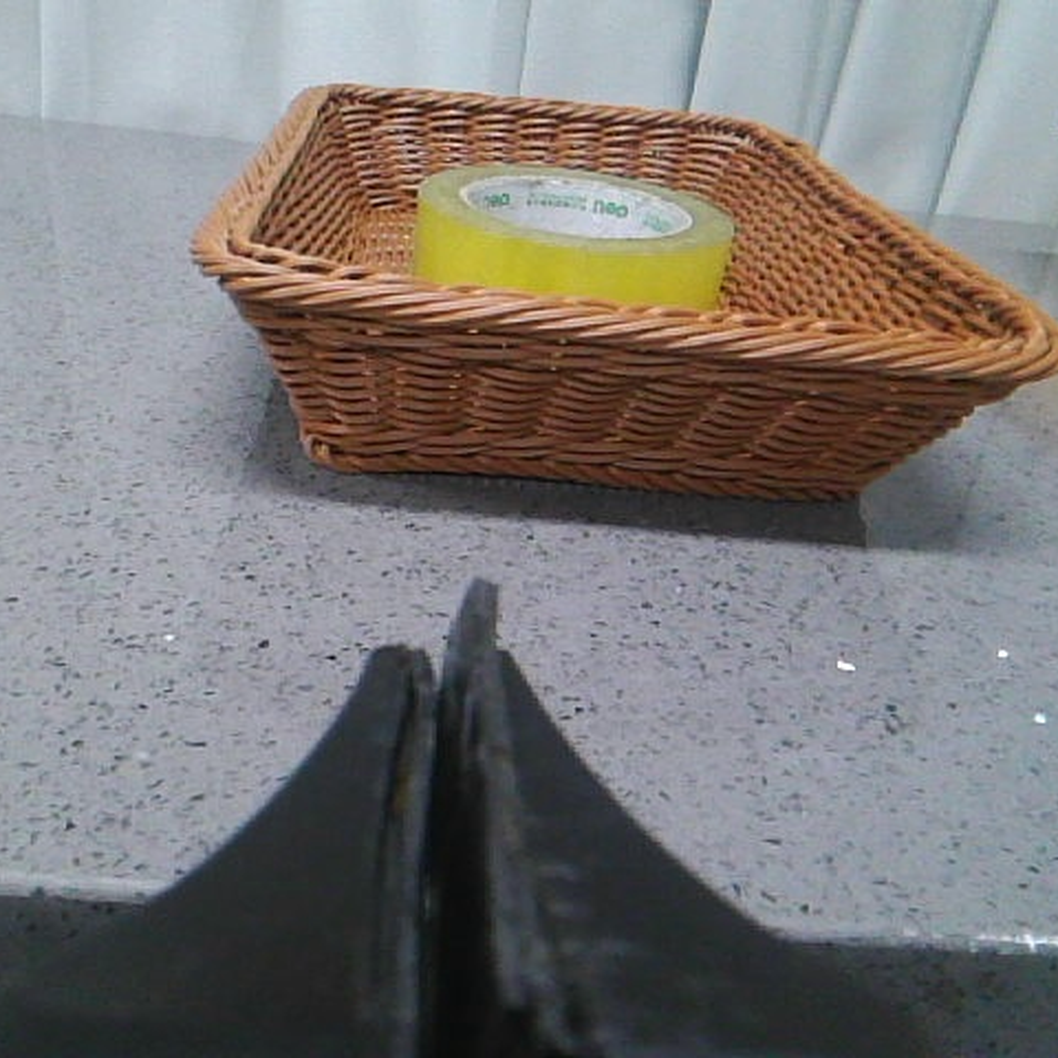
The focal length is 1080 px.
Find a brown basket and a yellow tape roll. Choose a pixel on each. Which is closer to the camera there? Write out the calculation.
Brown basket: at (854, 342), depth ~ 27.2 cm
Yellow tape roll: at (525, 252), depth ~ 33.4 cm
Depths: 27.2 < 33.4
Closer to the camera: brown basket
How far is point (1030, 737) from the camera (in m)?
0.244
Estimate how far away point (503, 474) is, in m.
0.324
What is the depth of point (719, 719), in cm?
23.7
